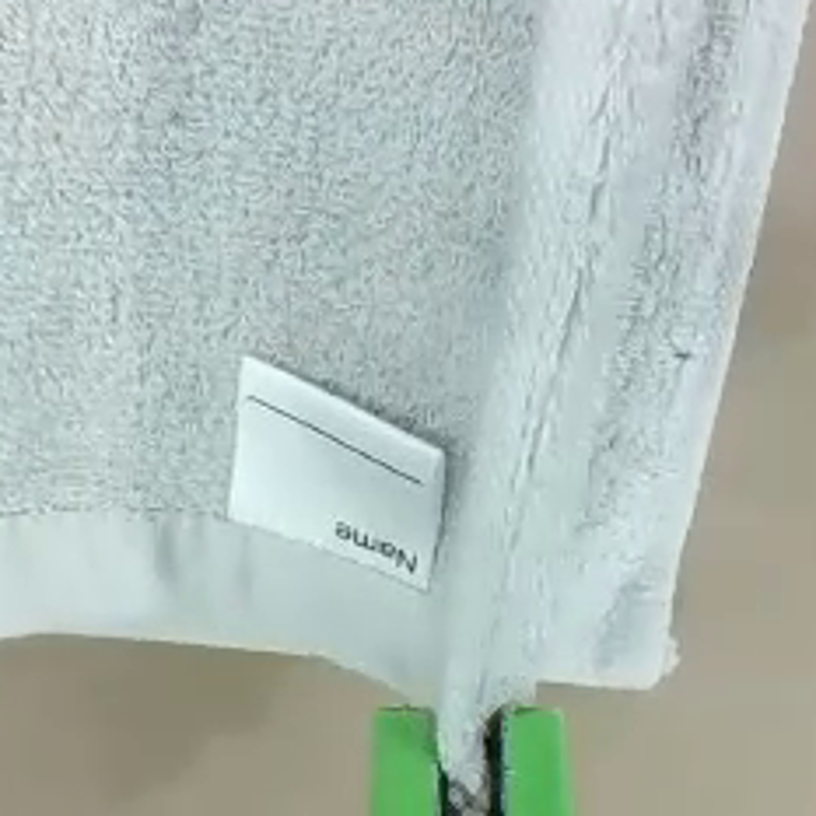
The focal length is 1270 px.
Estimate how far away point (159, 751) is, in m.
0.195
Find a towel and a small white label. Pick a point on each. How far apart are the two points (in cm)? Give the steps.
Towel: pixel (89, 15), depth: about 14.3 cm
Small white label: pixel (330, 478), depth: about 16.3 cm
Gap across the image: about 6.3 cm
Depth gap = 16.3 - 14.3 = 2.0 cm
Total distance = sqrt(gap across the image^2 + depth gap^2) = sqrt(6.3^2 + 2.0^2) = 6.6 cm
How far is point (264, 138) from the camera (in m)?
0.152
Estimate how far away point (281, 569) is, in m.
0.171
